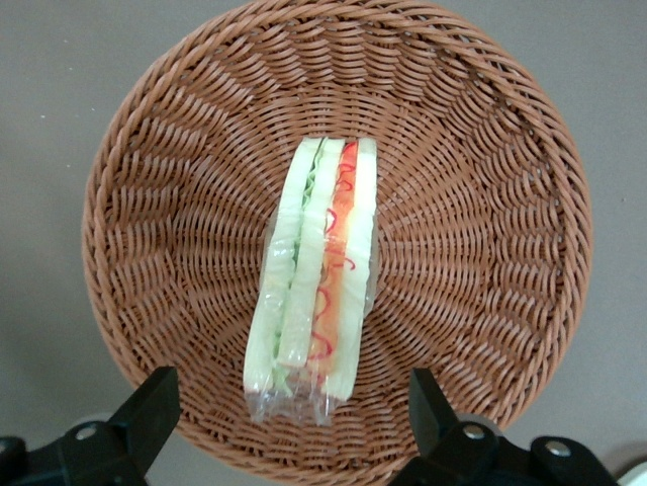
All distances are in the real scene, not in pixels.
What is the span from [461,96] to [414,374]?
164 millimetres

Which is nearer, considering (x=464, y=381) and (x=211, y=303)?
(x=464, y=381)

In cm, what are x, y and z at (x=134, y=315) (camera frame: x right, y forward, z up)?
(-12.2, 24.9, -4.3)

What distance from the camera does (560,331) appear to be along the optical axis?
0.225 m

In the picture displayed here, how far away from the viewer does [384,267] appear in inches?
10.52

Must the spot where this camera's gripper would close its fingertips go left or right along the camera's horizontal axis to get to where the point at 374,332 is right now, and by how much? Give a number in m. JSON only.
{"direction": "right", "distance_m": 0.046}

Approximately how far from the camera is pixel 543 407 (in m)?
0.295

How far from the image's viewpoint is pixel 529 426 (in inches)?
11.74

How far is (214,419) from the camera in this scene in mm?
256

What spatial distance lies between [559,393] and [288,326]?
24.1 cm

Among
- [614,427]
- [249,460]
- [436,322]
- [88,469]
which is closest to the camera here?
[88,469]

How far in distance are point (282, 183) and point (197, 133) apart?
0.205 ft

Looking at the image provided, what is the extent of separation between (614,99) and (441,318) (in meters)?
0.183

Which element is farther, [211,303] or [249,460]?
[211,303]

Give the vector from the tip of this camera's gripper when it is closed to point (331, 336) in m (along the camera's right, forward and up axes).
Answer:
(0.014, 0.005, 0.014)

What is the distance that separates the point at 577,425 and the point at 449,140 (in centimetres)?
23.8

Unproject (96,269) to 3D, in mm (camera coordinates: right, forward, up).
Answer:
(-139, 235, -13)

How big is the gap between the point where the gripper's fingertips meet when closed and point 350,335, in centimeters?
2.8

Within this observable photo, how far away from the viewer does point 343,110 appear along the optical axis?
0.251 metres

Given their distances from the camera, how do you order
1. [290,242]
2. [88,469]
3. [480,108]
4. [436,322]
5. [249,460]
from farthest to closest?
[436,322] > [249,460] > [480,108] > [290,242] > [88,469]

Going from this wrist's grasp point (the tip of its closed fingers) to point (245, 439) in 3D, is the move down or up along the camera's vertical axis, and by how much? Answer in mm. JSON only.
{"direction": "down", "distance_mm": 74}

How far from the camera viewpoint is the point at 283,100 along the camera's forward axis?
9.94 inches

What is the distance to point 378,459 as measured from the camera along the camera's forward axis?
0.251 metres

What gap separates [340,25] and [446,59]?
6.0cm

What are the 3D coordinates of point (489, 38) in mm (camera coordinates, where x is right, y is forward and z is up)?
(84, 201, 108)

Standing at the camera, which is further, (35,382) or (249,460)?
(35,382)

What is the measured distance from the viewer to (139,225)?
24.9 cm
